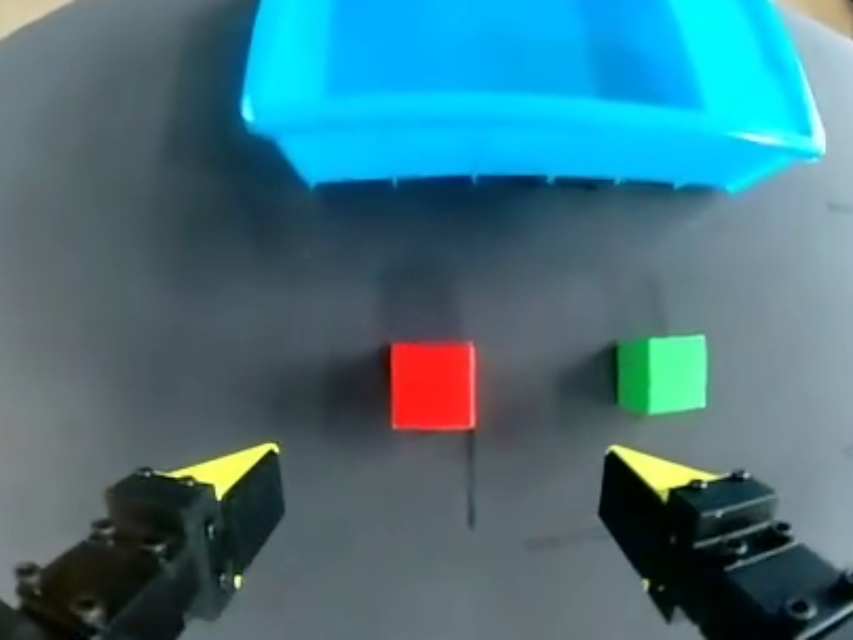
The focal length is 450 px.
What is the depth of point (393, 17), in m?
0.197
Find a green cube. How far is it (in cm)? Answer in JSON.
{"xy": [661, 370], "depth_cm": 15.5}
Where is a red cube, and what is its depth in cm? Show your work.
Location: (431, 374)
Opposite edges: (433, 343), (433, 429)
Span in pixels = 429 - 343 = 86 px
Actual span ≈ 3.1 cm
Depth = focal length · actual span / span in pixels = 450 · 3.1 / 86 = 16.2 cm
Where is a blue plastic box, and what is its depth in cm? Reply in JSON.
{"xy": [474, 15], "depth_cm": 20.0}
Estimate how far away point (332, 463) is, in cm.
17.4
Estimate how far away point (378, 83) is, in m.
0.193
